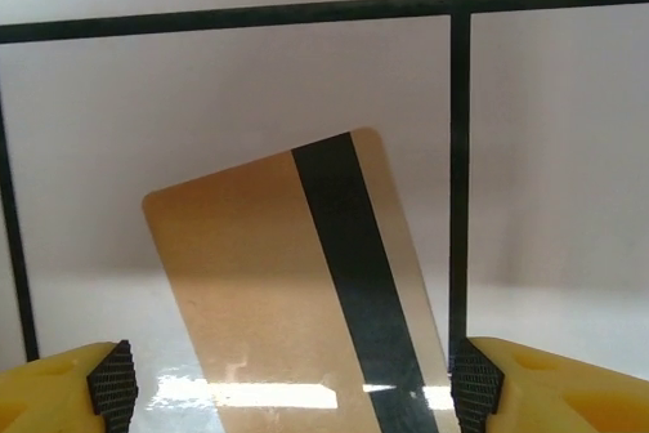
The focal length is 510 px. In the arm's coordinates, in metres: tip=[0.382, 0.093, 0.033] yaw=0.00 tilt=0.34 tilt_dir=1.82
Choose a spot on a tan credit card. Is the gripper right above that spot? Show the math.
Tan credit card: at (286, 248)
Spot straight below the gripper: (300, 318)
Offset right in the picture ≈ -0.003 m
Offset up in the picture ≈ 0.017 m
Picture right, in the arm's axes = (cos(yaw), sin(yaw)) = (cos(0.00), sin(0.00)) = (1.000, 0.000)
Picture up, in the arm's axes = (-sin(yaw), cos(yaw)) = (0.000, 1.000)
Move = offset right × picture right + offset up × picture up = -0.003 × (1.000, 0.000) + 0.017 × (0.000, 1.000) = (-0.003, 0.017) m
Goal = tip + move = (0.382, 0.093) + (-0.003, 0.017) = (0.379, 0.110) m
Length of the move = √((-0.003)² + 0.017²) = 0.017 m
Lined up (within 0.02 m)? 0.017 < 0.02, so yes
